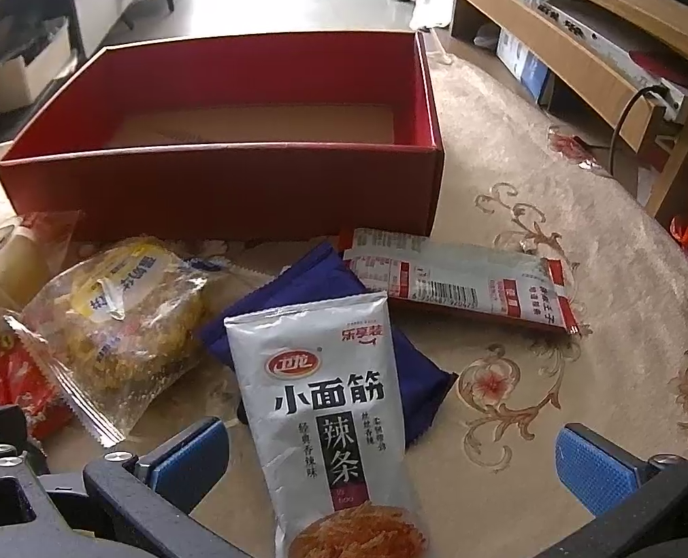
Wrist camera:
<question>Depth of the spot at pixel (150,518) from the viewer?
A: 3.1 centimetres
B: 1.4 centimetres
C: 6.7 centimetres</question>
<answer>C</answer>
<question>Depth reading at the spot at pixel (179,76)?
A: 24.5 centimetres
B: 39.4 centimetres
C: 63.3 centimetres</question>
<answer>B</answer>
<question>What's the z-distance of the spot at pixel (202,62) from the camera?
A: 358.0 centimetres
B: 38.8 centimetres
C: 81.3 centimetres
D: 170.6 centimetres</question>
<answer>B</answer>
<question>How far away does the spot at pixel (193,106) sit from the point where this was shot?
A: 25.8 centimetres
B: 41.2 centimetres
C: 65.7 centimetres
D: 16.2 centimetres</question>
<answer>B</answer>
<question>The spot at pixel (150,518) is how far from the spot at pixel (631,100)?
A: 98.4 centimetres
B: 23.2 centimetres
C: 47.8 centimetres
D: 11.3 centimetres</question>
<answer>C</answer>
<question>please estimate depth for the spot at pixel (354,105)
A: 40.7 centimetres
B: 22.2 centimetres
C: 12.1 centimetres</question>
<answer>A</answer>
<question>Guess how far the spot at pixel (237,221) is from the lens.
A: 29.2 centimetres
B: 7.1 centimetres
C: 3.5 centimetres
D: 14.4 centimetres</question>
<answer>A</answer>
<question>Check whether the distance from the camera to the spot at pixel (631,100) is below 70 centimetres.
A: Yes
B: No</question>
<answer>A</answer>
